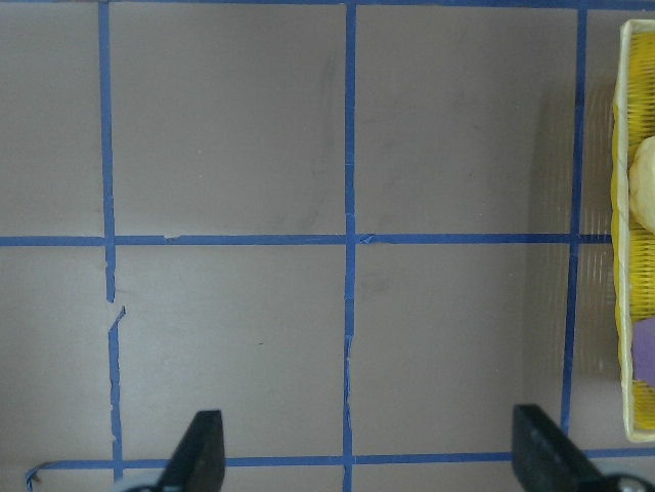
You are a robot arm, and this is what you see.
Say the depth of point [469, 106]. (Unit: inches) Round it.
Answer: 19
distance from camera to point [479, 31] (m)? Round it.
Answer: 0.47
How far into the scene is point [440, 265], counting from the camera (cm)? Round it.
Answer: 49
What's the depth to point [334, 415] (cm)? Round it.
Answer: 51
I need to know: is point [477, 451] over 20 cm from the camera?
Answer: Yes
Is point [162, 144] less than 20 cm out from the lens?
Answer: No
